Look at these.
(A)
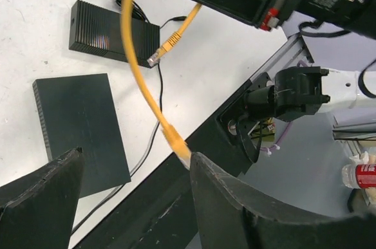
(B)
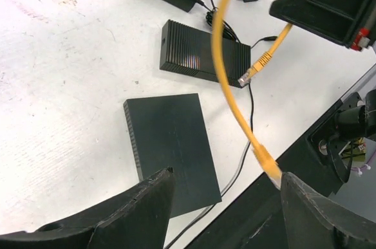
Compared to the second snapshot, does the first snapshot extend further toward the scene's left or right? Right.
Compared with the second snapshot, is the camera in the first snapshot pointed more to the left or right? Right.
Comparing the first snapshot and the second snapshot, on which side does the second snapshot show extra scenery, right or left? Left.
